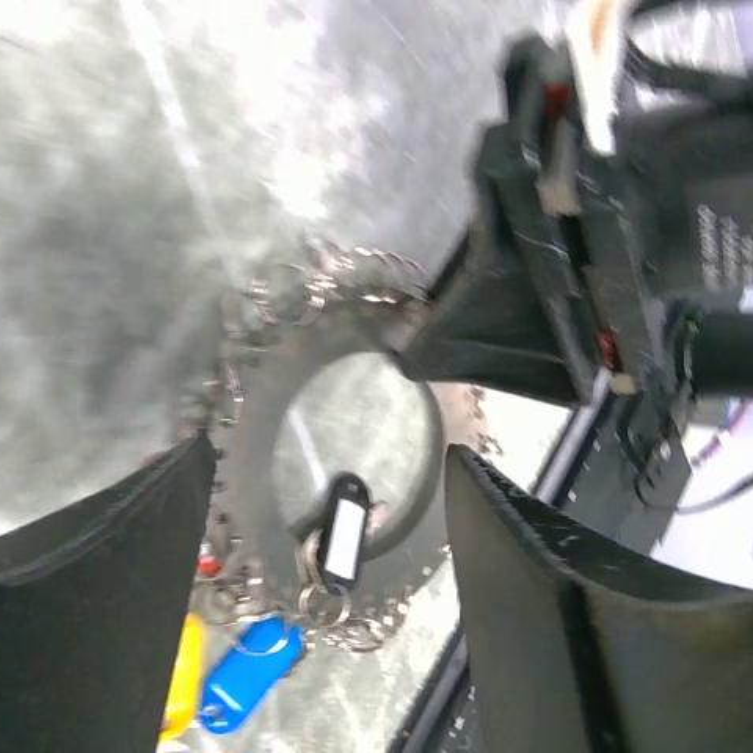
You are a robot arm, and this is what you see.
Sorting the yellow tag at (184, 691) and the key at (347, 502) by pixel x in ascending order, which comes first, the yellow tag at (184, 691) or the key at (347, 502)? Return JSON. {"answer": "the yellow tag"}
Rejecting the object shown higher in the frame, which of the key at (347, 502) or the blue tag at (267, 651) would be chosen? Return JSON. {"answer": "the blue tag"}
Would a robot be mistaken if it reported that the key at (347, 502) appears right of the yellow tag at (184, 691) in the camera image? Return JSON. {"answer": "no"}
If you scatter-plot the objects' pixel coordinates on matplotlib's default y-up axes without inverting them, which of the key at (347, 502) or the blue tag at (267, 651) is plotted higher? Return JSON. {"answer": "the blue tag"}
